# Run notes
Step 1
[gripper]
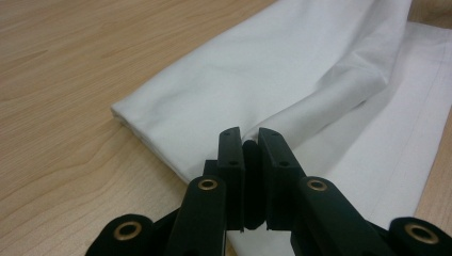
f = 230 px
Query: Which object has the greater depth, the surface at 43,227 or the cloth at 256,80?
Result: The cloth at 256,80.
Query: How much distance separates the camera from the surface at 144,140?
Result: 16.6cm.
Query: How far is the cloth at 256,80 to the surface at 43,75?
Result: 20.4cm.
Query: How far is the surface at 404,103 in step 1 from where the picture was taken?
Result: 20.0cm.
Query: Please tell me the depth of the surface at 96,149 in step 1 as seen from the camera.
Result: 16.9cm.
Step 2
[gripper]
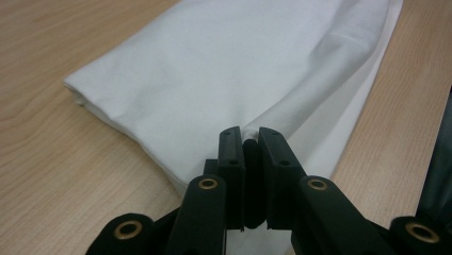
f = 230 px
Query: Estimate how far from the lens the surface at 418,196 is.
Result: 13.2cm.
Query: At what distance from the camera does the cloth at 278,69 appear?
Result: 18.8cm.
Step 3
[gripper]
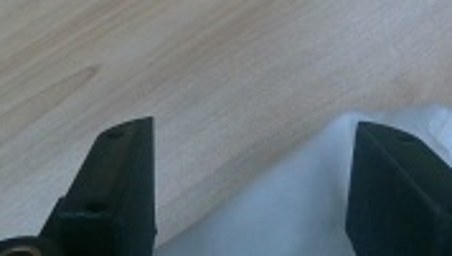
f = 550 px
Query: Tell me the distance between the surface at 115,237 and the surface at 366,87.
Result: 10.8cm.
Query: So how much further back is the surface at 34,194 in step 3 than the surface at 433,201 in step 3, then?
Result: 8.6cm.
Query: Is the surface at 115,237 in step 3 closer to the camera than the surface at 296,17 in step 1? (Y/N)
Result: Y.
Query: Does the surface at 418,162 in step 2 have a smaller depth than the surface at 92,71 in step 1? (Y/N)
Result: Y.
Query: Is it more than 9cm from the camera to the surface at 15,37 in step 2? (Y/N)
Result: Y.
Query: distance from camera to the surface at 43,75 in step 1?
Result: 22.1cm.
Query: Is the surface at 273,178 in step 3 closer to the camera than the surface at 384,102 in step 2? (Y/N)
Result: Y.
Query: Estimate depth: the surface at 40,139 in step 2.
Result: 15.2cm.
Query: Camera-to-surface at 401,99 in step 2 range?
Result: 17.3cm.
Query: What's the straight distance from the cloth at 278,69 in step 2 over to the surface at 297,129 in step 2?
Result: 6.1cm.
